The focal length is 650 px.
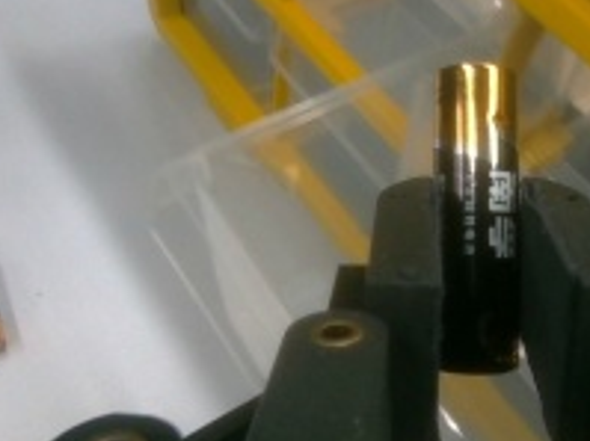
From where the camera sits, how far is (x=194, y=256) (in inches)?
14.05

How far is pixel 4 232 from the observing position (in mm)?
359

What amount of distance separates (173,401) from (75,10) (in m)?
0.281

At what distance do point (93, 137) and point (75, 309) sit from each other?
10.9 cm

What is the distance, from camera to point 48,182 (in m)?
0.378

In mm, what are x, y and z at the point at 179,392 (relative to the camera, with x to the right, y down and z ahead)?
(-51, 78, 315)

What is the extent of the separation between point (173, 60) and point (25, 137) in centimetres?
10.1

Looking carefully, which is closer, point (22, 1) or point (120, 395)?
point (120, 395)

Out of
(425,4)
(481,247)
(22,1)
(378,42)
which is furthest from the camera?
(22,1)

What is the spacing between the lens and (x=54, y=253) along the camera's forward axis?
1.161 ft

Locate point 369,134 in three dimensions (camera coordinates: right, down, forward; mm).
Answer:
(20, -23, 169)

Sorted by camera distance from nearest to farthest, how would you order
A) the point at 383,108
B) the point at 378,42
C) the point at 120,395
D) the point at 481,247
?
the point at 481,247 → the point at 383,108 → the point at 378,42 → the point at 120,395

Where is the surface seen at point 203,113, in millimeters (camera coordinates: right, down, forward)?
(-54, -67, 414)

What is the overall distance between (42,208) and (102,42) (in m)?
0.131

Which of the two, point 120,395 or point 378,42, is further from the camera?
point 120,395

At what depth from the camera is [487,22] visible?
18.5cm

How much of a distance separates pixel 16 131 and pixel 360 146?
0.286 metres

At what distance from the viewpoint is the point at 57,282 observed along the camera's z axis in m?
0.344

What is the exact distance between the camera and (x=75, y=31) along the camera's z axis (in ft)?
1.463

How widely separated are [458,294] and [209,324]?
0.256 metres

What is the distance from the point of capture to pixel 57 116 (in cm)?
40.4

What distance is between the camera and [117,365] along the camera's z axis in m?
0.322

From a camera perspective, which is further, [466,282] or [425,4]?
[425,4]
